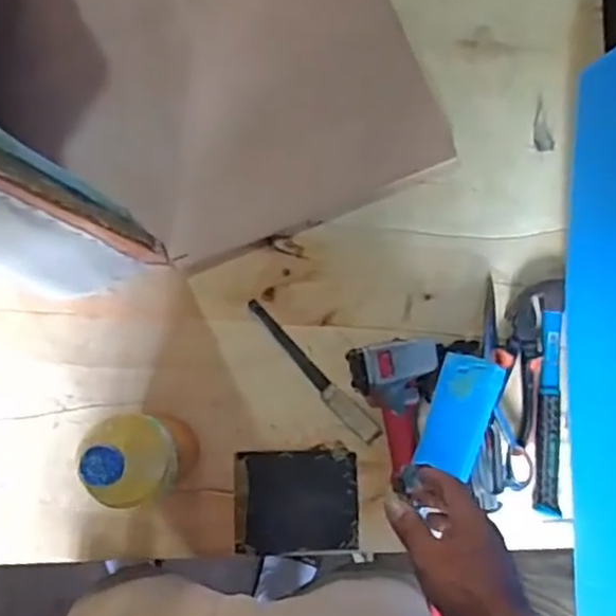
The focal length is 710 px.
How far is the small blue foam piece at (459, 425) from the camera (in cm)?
76.7
